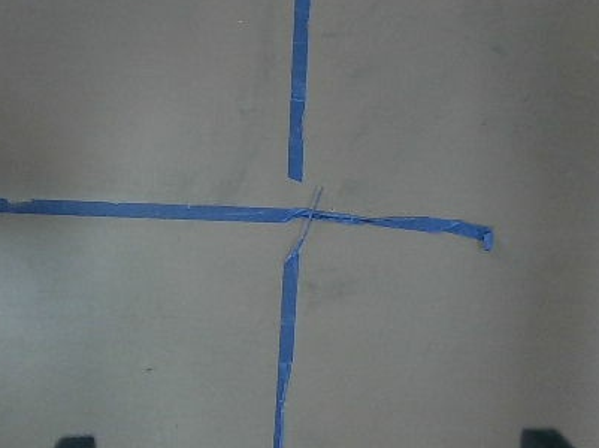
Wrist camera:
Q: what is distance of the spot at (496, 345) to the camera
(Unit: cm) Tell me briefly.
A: 48.8 centimeters from the camera.
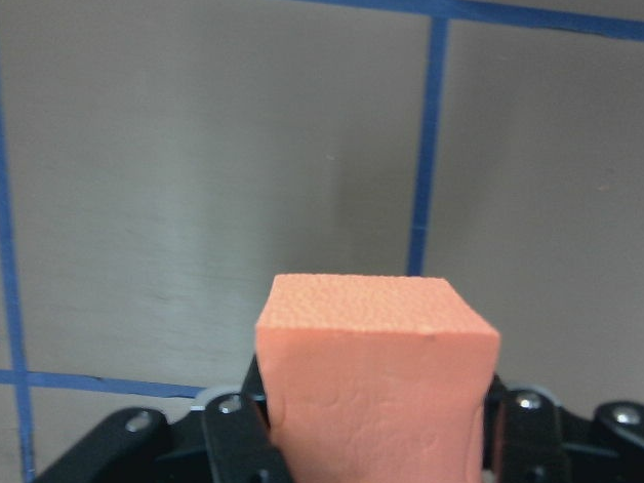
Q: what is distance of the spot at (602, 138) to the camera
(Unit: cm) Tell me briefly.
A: 26.2 centimeters from the camera.
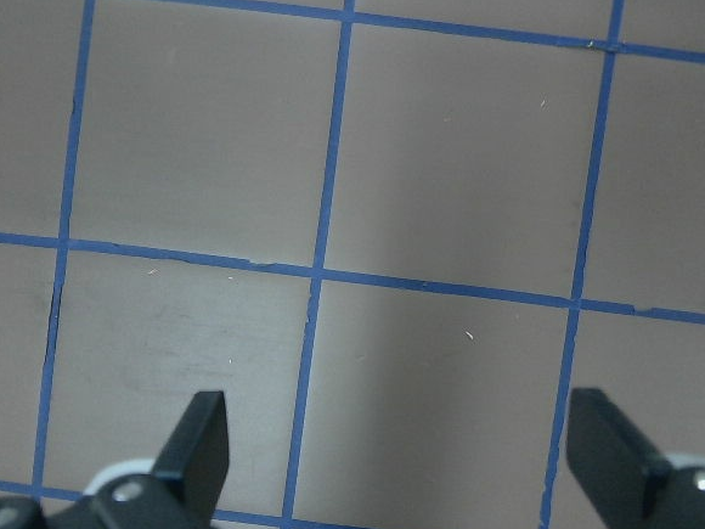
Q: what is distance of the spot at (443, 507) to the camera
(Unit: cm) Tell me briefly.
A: 53.3 centimeters from the camera.
